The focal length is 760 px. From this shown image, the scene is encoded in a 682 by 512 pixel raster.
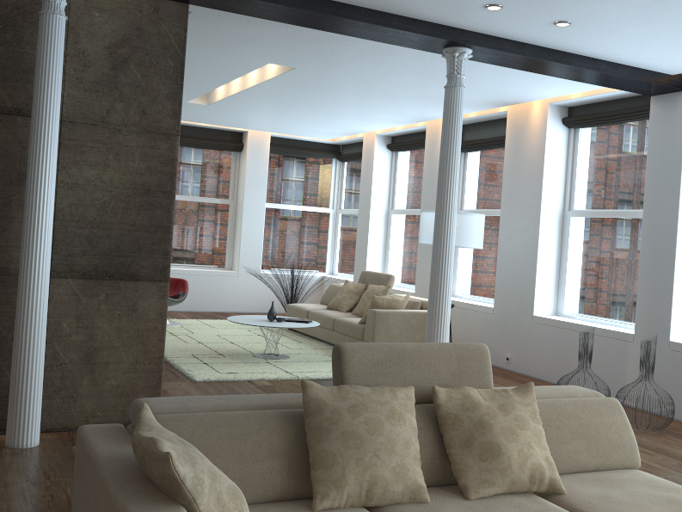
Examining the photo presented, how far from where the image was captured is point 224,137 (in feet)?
41.3

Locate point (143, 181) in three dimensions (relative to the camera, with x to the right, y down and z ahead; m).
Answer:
(-1.33, -0.50, 5.09)

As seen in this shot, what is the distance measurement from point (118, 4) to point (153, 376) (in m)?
2.49

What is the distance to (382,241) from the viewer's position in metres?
12.0

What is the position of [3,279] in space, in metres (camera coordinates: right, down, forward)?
(-2.11, 0.14, 4.74)

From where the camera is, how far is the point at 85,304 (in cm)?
498

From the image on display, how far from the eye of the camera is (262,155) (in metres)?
12.6

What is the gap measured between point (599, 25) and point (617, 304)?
338 centimetres

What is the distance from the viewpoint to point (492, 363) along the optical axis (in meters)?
9.00

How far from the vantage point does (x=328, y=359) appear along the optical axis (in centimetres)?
848

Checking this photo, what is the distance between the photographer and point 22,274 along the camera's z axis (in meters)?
4.54

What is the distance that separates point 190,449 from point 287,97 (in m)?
7.10

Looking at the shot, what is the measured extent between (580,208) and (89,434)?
262 inches

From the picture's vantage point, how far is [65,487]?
3961mm

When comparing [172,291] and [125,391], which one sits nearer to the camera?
[125,391]

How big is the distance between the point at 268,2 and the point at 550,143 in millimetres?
4427

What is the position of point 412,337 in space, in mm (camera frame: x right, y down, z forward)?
(819, 936, 8796)

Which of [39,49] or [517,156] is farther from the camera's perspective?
[517,156]

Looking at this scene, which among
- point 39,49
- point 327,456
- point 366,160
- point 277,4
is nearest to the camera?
point 327,456

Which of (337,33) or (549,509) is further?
(337,33)

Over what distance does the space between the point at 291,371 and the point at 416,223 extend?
14.1 feet

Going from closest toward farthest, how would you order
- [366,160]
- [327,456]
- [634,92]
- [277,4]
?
[327,456] < [277,4] < [634,92] < [366,160]

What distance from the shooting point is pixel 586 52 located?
240 inches
